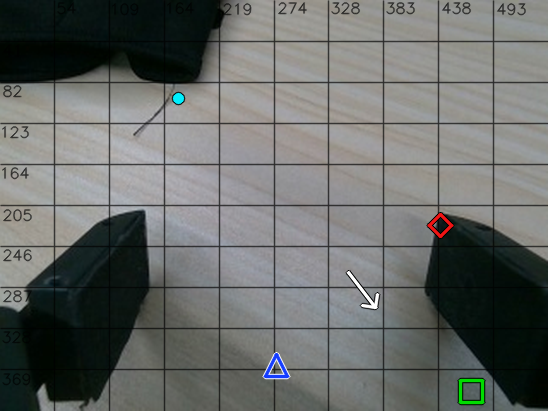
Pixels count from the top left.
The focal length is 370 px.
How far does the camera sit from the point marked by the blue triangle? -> About 96 mm.
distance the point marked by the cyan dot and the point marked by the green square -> About 129 mm.
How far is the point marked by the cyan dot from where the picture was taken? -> About 138 mm.
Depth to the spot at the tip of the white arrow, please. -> About 105 mm.
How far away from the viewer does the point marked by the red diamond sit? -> About 90 mm.
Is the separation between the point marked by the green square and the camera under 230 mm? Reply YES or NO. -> YES.
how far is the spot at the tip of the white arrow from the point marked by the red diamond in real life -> About 30 mm.
